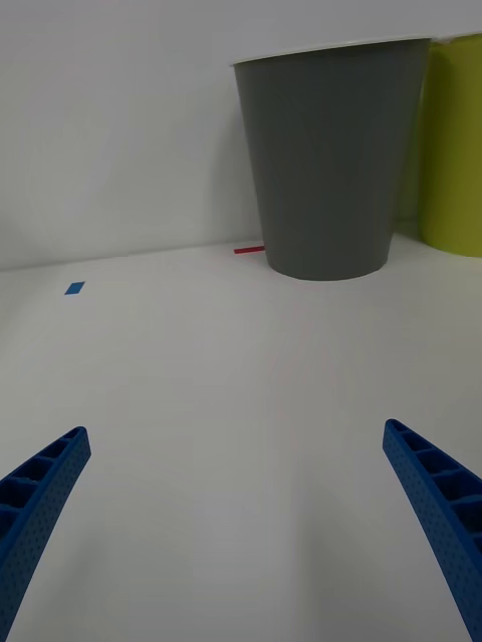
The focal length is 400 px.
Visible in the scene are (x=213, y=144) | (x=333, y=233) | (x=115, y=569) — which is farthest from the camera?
(x=213, y=144)

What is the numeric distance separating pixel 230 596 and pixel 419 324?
276 millimetres

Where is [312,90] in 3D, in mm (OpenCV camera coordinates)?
(64, -205, 345)

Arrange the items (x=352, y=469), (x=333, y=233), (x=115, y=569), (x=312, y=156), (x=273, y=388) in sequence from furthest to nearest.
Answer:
1. (x=333, y=233)
2. (x=312, y=156)
3. (x=273, y=388)
4. (x=352, y=469)
5. (x=115, y=569)

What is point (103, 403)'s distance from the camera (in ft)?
1.02

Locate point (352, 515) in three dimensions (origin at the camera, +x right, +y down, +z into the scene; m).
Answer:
(0.060, 0.102, 0.207)

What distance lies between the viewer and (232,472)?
0.783 ft

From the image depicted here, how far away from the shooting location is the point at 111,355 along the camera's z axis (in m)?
0.37

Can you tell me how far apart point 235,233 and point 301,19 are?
0.28 metres

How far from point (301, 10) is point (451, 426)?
495mm

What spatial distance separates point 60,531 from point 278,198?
359mm

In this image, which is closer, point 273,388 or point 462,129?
point 273,388

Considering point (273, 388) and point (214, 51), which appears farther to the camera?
point (214, 51)

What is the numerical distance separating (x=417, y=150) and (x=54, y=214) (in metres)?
0.52

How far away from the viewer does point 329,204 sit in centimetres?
40.8

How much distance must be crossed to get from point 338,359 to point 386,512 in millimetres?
138

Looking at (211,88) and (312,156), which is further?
(211,88)

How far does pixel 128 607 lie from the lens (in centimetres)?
18.1

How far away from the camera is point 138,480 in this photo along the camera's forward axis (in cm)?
24.1

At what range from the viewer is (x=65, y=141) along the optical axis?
20.64 inches

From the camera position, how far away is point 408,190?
576 millimetres

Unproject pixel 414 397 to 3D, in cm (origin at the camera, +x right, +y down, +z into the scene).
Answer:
(12.3, 5.3, 27.7)

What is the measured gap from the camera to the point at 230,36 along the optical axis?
0.48 metres
